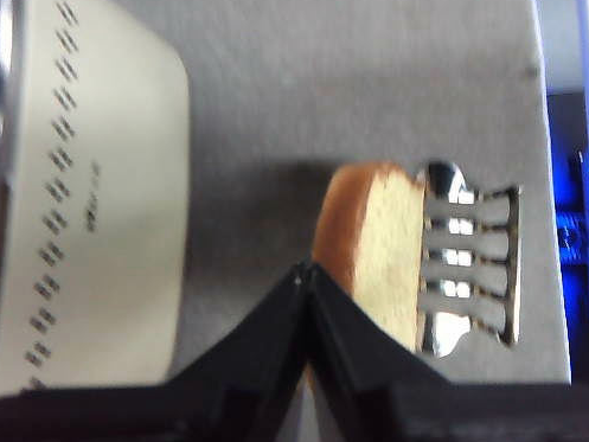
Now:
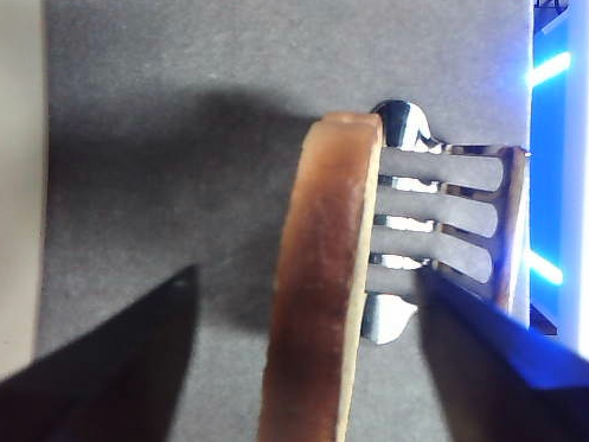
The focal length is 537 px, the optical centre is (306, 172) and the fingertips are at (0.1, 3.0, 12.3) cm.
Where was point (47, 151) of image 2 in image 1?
[188, 213]
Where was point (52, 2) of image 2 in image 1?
[196, 113]
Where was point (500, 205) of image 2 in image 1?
[510, 232]
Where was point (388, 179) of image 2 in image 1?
[443, 225]
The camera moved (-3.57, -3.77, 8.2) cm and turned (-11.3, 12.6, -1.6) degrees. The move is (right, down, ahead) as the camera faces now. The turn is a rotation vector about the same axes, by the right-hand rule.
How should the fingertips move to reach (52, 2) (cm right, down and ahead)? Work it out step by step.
In image 1: (196, 113)
Lens distortion: small, but there's too little parallax to triangulate reliably
Depth by eye ≈ 25.9 cm
Right of the camera ≈ -12.1 cm
Down from the camera ≈ -8.1 cm
From the fingertips = (right, down, depth) - fingertips = (-12.1, -8.1, 25.9) - (0.1, 3.0, 12.3) = (-12.2, -11.1, 13.6) cm
If I closed now, would that point be between the fingertips? no
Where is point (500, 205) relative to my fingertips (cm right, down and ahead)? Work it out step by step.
In image 1: (510, 232)
Lens distortion: small
Without the rotation = (510, 232) rotated by (11.3, -12.6, 1.6) degrees = (382, 129)
Disparity in x = 382 - 500 = -118 px
Pixels from centre = 382 - 306 = 76 px
Depth = (focal length × move right - pixels from centre × move ahead) / disparity = (537 × (-3.57) - 76 × 8.2) / (-118) = (-1917.09 - 623.2) / (-118) = -2540.29 / (-118) = 21.5 cm
Right of the camera = (x - centre x) × depth / focal length = (500 - 306) × 21.5 / 537 = 7.8 cm
Down from the camera = (y - centre y) × depth / focal length = (205 - 172) × 21.5 / 537 = 1.3 cm
From the fingertips = (right, down, depth) - fingertips = (7.8, 1.3, 21.5) - (0.1, 3.0, 12.3) = (7.7, -1.7, 9.2) cm
If I closed now, would that point be between the fingertips? no
